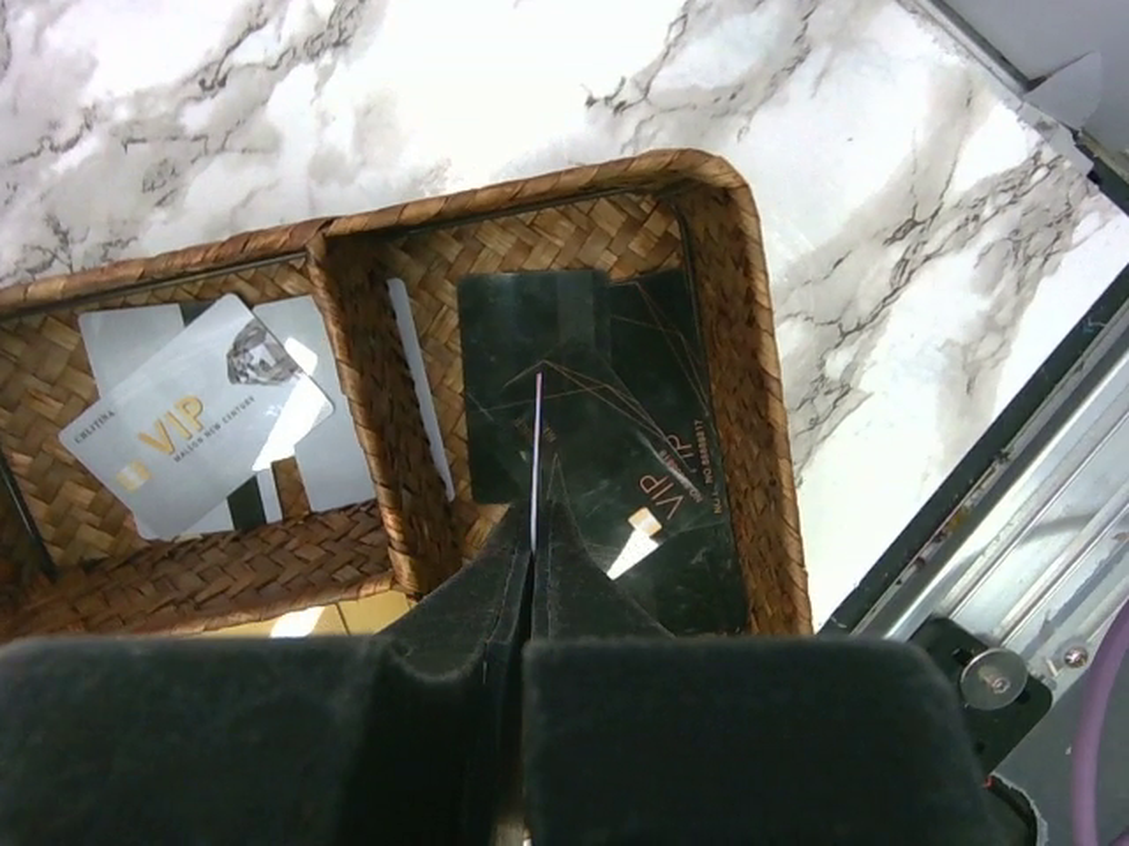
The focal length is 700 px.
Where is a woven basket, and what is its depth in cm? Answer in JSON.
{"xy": [80, 571], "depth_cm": 24.9}
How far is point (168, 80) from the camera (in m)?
0.224
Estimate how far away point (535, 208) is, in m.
0.237
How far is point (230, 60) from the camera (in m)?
0.224
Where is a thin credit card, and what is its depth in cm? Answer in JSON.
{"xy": [221, 406], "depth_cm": 24.7}
